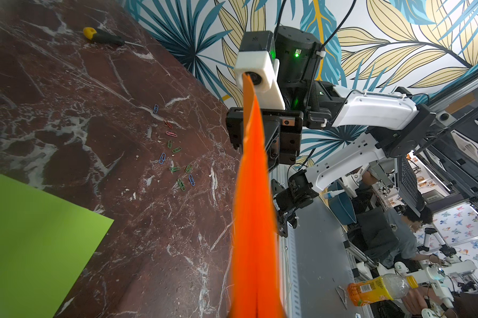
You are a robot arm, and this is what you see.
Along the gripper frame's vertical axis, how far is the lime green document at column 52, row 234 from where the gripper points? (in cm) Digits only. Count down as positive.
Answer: 8.9
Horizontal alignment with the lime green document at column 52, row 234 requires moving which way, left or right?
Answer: left
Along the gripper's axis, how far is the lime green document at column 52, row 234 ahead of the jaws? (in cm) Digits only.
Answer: 9.3
